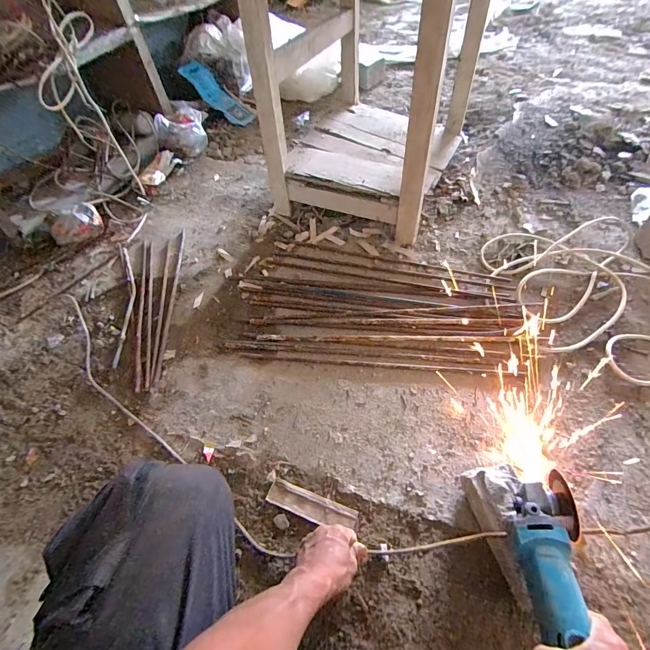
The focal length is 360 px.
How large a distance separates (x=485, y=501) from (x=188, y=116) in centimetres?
157.9

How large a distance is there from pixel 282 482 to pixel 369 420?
20.0cm

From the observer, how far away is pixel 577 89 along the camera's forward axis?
60.12 inches

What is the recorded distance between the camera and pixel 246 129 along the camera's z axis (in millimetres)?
1630

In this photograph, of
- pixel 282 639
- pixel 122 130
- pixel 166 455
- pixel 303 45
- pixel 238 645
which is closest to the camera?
pixel 238 645

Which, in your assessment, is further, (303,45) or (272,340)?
(303,45)

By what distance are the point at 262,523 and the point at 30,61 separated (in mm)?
1352

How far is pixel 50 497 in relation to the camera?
2.227ft

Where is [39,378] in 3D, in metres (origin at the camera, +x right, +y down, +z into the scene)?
(-0.686, 0.128, 0.861)

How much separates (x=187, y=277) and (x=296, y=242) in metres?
0.327

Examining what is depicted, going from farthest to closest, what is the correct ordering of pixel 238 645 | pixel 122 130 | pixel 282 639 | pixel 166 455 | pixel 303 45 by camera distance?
1. pixel 122 130
2. pixel 303 45
3. pixel 166 455
4. pixel 282 639
5. pixel 238 645

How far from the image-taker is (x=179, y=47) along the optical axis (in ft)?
5.347

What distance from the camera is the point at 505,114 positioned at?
1.437 meters

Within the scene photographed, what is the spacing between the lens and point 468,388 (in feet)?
2.423

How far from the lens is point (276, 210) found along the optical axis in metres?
1.149

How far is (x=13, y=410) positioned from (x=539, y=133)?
179.3cm

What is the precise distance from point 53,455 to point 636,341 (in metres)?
1.231

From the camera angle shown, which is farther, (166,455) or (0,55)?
(0,55)

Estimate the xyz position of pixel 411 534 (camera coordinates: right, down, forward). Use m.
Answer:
(0.143, 0.344, 0.589)

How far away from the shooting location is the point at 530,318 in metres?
0.785

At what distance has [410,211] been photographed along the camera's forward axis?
929 millimetres

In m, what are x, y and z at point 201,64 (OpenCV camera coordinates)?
(-0.556, -1.171, 1.609)

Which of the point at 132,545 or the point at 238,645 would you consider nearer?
the point at 238,645
